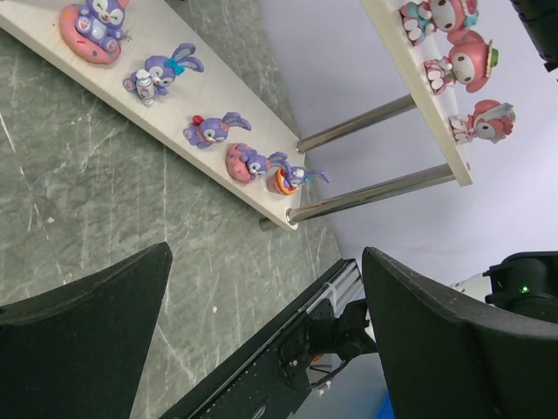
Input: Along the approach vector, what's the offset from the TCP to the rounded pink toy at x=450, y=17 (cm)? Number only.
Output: 22.6
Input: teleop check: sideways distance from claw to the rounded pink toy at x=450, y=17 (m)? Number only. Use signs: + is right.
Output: 0.147
